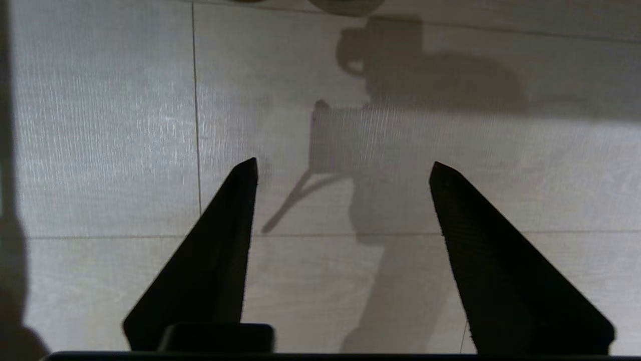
In this image, the depth of the spot at pixel x=60, y=144 is roughly 25.3 cm.
In this image, the depth of the spot at pixel x=434, y=55 is roughly 27.3 cm.
In this image, the depth of the spot at pixel x=300, y=78 is roughly 26.4 cm.
In this image, the depth of the spot at pixel x=299, y=67 is roughly 26.1 cm.
